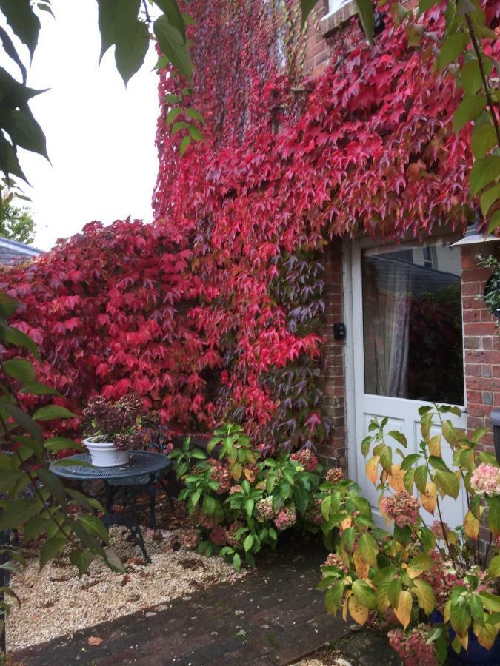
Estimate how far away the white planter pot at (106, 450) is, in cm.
400.0
